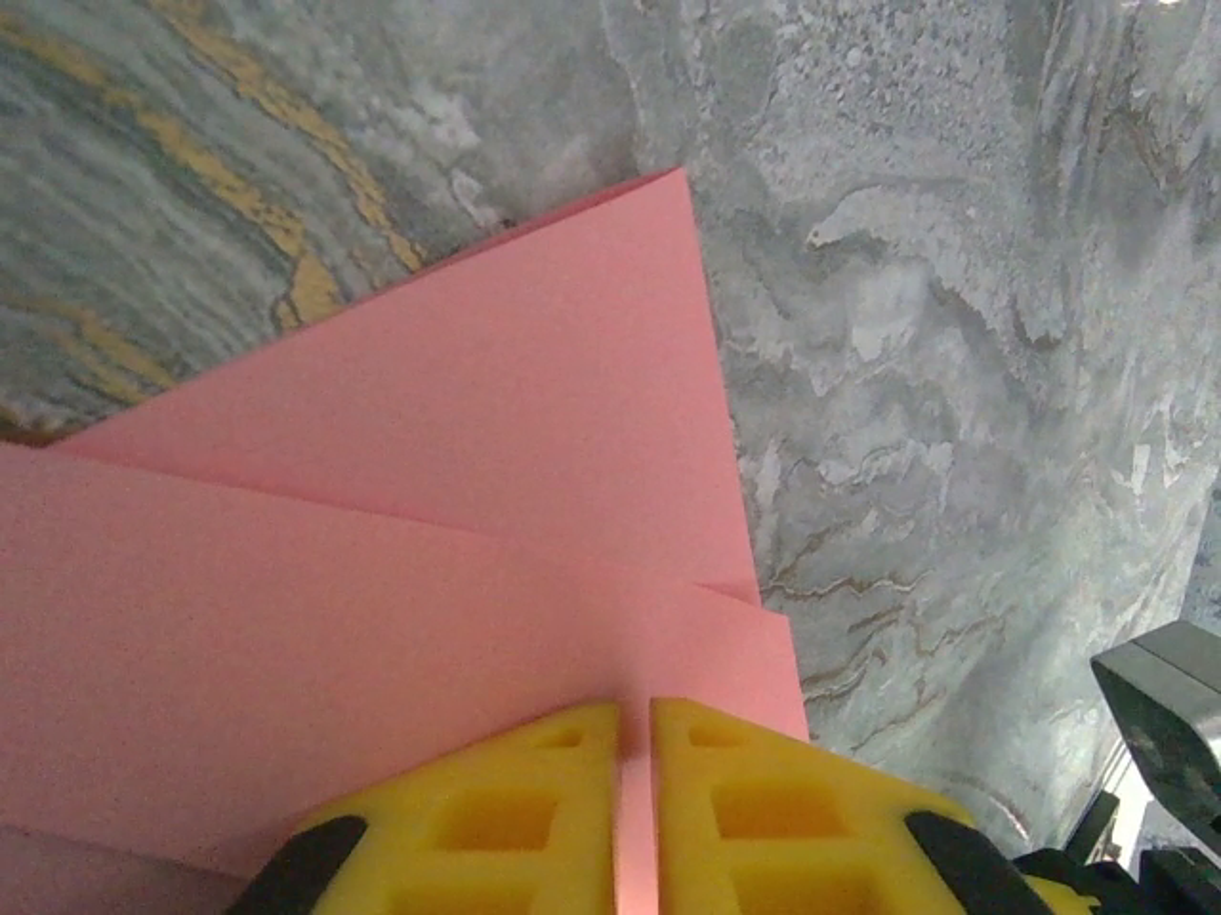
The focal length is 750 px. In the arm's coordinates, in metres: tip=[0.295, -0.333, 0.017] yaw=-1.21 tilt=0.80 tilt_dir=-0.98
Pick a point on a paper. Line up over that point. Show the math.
Paper: at (527, 395)
Spot straight below the gripper: (612, 728)
Error right in the image ~ -0.013 m
Error up in the image ~ 0.045 m
Image right, in the arm's axes = (cos(yaw), sin(yaw)) = (cos(-1.21), sin(-1.21)) = (0.353, -0.936)
Image up, in the arm's axes = (-sin(yaw), cos(yaw)) = (0.936, 0.353)
Move = error right * image right + error up * image up = -0.013 * (0.353, -0.936) + 0.045 * (0.936, 0.353) = (0.038, 0.028) m
Goal = tip + move = (0.295, -0.333) + (0.038, 0.028) = (0.333, -0.305) m
Distance to move = sqrt(0.038**2 + 0.028**2) = 0.047 m
Already lined up (within 0.02 m)? 0.047 >= 0.02, so no
